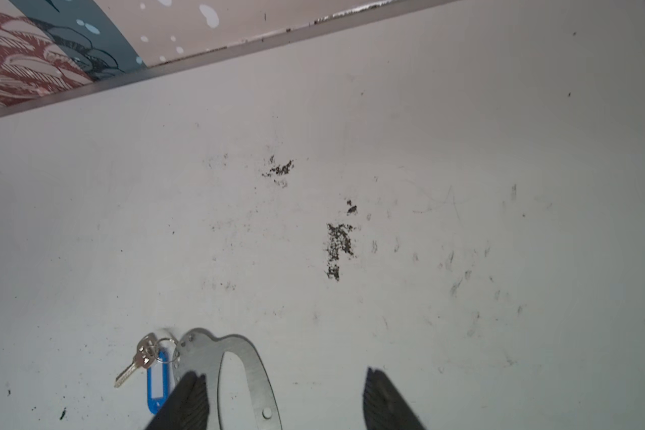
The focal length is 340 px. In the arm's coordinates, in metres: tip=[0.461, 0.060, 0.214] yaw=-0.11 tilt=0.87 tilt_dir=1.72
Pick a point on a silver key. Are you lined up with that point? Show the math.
Silver key: at (146, 353)
Going straight down, the gripper lands at: (355, 355)
Error right in the image ≈ -0.194 m
Error up in the image ≈ -0.003 m
Image right, in the arm's axes = (cos(yaw), sin(yaw)) = (cos(-0.11), sin(-0.11)) = (0.994, -0.110)
Image up, in the arm's axes = (-sin(yaw), cos(yaw)) = (0.110, 0.994)
Move = error right × image right + error up × image up = -0.194 × (0.994, -0.110) + (-0.003) × (0.110, 0.994) = (-0.193, 0.018) m
Goal = tip + move = (0.461, 0.060) + (-0.193, 0.018) = (0.268, 0.078) m
Length of the move = √((-0.193)² + 0.018²) = 0.194 m
Lined up (within 0.02 m)? 0.194 ≥ 0.02, so no
